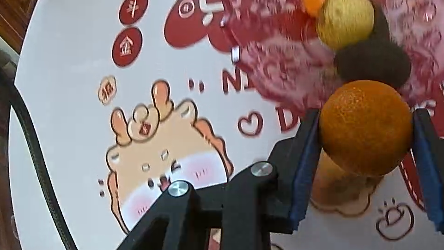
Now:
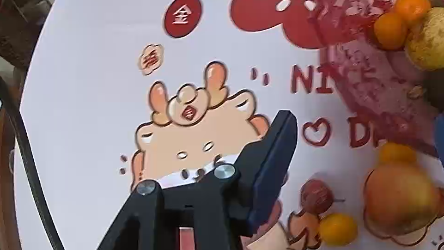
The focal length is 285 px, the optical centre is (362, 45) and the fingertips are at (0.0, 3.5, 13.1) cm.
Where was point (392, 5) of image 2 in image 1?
out of view
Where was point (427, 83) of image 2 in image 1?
[336, 61]
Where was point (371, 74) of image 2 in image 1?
[289, 64]
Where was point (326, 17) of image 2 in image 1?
[237, 22]
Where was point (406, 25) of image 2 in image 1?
[314, 13]
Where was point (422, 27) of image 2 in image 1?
[324, 11]
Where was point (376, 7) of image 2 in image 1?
[289, 3]
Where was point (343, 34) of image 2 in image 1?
[257, 33]
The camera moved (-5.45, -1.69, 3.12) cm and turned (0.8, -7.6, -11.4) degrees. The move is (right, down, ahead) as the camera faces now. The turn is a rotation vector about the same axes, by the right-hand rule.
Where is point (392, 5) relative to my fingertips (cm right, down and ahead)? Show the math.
Match in image 1: out of view, so can't triangulate
Estimated depth ≈ 35.2 cm
Right of the camera = (x - centre x) · depth / focal length = (392 - 362) · 35.2 / 285 = 3.7 cm
Down from the camera = (y - centre y) · depth / focal length = (5 - 45) · 35.2 / 285 = -4.9 cm
Offset = (right, down, depth) - fingertips = (3.7, -4.9, 35.2) - (0.0, 3.5, 13.1) = (3.7, -8.4, 22.1) cm
Between the fingers? no
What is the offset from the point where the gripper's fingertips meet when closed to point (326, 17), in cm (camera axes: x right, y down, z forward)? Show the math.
Match in image 1: (237, 22)
Lens distortion: too large to triangulate
Estimated depth ≈ 26.5 cm
Right of the camera = (x - centre x) · depth / focal length = (326 - 362) · 26.5 / 285 = -3.3 cm
Down from the camera = (y - centre y) · depth / focal length = (17 - 45) · 26.5 / 285 = -2.6 cm
Offset = (right, down, depth) - fingertips = (-3.3, -2.6, 26.5) - (0.0, 3.5, 13.1) = (-3.3, -6.1, 13.4) cm
Between the fingers? no
